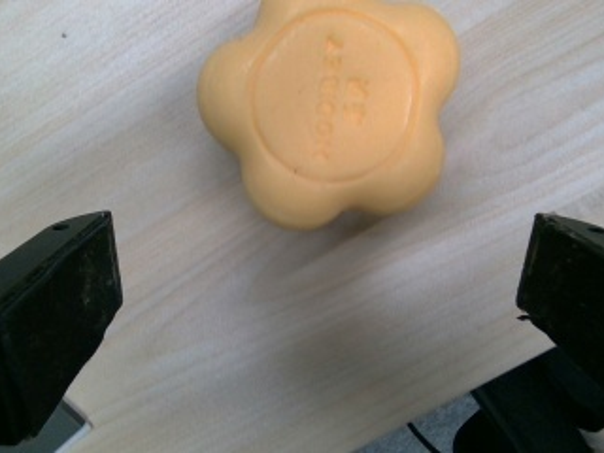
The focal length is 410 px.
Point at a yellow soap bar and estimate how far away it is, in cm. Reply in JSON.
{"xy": [325, 89], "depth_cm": 9.4}
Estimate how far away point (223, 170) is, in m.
0.133
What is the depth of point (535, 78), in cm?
12.7
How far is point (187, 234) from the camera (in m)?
0.137
